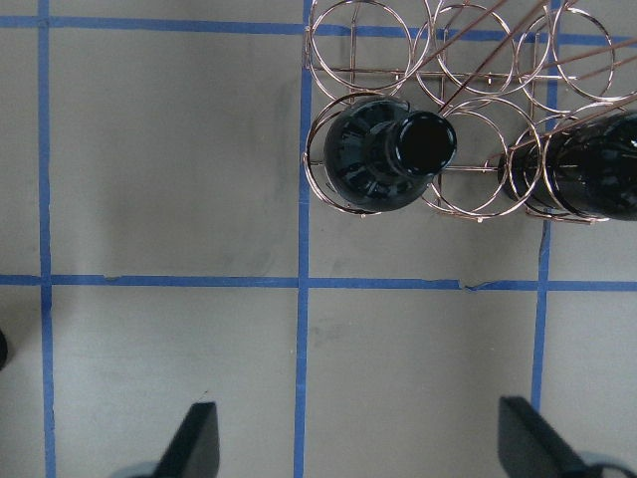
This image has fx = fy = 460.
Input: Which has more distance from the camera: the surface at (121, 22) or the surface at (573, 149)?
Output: the surface at (121, 22)
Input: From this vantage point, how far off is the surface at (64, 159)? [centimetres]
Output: 43.2 cm
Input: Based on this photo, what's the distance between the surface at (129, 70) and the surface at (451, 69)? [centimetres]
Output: 30.2 cm
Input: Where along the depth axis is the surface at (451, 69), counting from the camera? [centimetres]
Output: 44.2 cm
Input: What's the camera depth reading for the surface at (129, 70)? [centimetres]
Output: 42.8 cm
